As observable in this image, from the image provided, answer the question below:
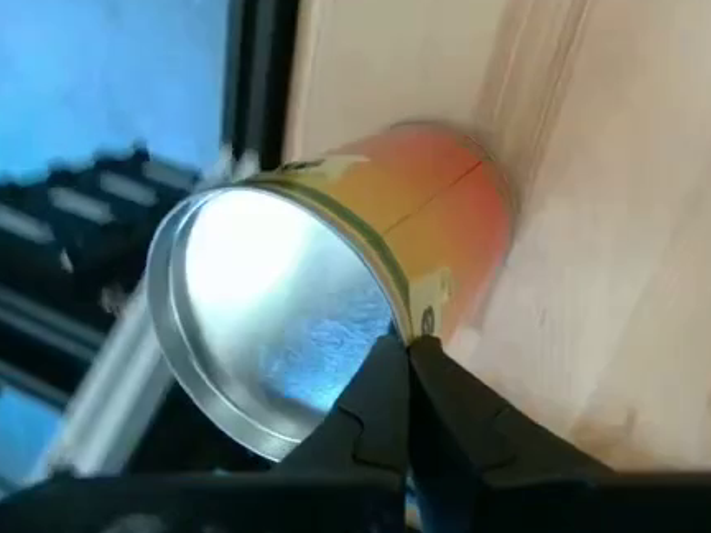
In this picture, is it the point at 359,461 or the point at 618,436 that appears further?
the point at 618,436

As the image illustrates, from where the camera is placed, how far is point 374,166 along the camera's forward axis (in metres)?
0.129

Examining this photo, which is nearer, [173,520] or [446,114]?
[173,520]

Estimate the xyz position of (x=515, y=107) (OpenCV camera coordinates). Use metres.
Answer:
(0.052, -0.051, 0.172)

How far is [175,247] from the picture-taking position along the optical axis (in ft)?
0.415

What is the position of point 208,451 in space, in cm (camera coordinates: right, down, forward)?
(-5.7, 7.1, 20.5)

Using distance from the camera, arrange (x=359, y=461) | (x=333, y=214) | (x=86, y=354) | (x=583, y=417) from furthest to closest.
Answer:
1. (x=86, y=354)
2. (x=583, y=417)
3. (x=333, y=214)
4. (x=359, y=461)

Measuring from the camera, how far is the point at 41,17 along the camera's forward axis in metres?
0.958

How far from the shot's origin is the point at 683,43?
0.148 meters

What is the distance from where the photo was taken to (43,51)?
3.253ft

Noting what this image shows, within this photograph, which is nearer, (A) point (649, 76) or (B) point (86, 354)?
(A) point (649, 76)

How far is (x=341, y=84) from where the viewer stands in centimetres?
19.3

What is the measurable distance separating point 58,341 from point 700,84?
279mm

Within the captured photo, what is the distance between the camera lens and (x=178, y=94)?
0.904m

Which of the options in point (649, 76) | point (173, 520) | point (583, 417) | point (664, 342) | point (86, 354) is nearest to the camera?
point (173, 520)

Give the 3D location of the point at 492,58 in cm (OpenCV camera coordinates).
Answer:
(4.4, -6.6, 17.0)

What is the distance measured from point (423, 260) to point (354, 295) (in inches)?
0.69

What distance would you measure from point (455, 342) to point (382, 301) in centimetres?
10.2

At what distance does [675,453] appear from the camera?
0.193 m

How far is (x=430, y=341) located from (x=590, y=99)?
0.356 feet

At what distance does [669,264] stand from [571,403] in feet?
0.212

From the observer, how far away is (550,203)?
178 millimetres

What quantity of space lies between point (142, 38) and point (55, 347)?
0.779 metres
